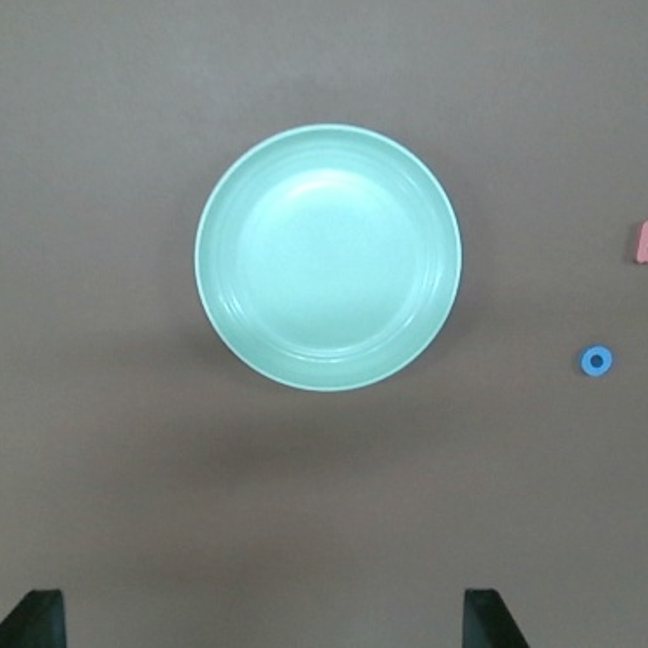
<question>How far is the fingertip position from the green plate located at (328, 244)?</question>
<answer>The distance from the fingertips to the green plate located at (328, 244) is 38.2 cm.</answer>
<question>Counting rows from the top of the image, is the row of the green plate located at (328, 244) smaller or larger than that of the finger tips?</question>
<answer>The row number is smaller for the green plate located at (328, 244).</answer>
